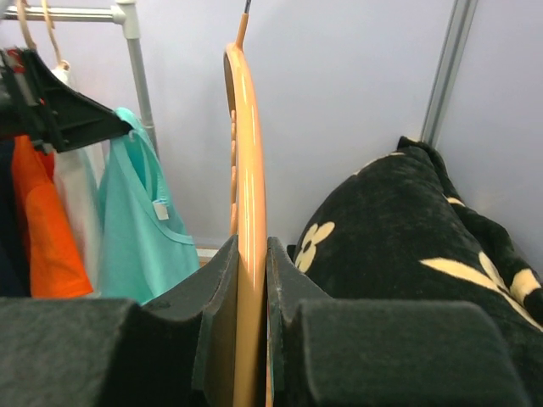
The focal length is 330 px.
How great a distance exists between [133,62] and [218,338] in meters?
0.591

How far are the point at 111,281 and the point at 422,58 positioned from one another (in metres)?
0.685

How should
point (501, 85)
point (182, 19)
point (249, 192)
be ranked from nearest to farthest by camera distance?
point (249, 192), point (501, 85), point (182, 19)

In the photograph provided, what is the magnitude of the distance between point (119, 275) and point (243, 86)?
1.130ft

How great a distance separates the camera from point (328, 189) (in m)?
0.815

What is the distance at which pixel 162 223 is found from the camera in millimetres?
436

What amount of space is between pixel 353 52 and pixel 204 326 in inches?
28.08

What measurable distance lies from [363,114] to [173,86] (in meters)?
0.426

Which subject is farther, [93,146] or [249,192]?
[93,146]

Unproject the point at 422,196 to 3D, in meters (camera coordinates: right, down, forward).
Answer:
(0.228, -0.008, 0.491)

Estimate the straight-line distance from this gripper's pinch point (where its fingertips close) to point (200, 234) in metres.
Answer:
0.794

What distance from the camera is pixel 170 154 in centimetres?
81.3

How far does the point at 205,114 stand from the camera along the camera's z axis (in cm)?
75.7

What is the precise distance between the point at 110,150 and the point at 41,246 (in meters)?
0.141

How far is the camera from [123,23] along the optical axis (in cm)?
51.6

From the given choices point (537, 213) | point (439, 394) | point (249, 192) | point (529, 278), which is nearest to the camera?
point (439, 394)

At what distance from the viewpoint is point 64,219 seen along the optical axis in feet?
1.272

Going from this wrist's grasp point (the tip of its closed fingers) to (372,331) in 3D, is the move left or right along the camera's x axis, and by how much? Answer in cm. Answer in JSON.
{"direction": "right", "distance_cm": 1.7}

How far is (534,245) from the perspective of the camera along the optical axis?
408mm

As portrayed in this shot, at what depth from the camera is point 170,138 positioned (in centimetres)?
79.4

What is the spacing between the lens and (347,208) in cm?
53.8

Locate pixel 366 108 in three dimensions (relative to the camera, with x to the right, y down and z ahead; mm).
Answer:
(213, -203, 716)

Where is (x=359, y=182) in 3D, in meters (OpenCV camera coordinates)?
(0.164, -0.034, 0.599)

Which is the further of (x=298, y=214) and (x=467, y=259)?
(x=298, y=214)

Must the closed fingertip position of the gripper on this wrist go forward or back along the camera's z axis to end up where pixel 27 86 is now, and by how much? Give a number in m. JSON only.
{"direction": "forward", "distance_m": 0.152}

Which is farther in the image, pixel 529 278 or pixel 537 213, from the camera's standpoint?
pixel 537 213

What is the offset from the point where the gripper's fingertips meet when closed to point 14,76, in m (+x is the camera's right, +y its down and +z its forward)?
(-0.221, -0.131, 0.143)
